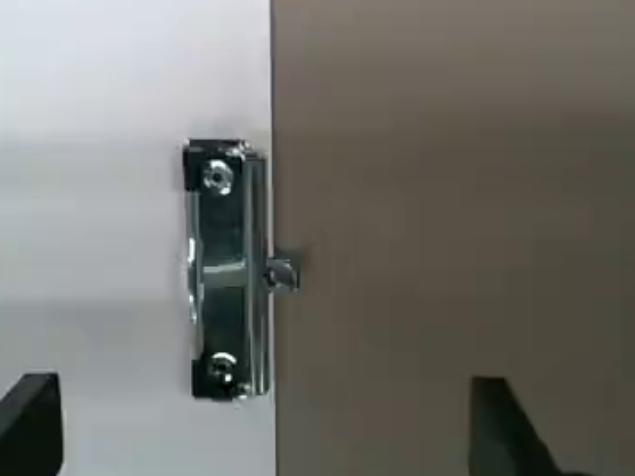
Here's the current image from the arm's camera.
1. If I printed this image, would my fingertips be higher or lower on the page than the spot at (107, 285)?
lower
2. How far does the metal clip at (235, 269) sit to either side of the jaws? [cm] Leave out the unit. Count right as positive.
-1.9
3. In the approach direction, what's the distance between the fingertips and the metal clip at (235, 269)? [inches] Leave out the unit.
3.7
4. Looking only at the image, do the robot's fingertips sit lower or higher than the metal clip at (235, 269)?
lower
